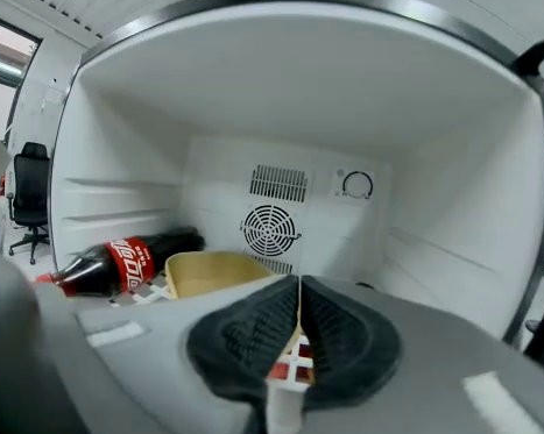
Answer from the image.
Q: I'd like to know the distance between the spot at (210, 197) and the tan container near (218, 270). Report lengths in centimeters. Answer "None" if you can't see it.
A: roughly 12.2 cm
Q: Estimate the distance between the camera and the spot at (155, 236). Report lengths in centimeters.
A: roughly 25.1 cm
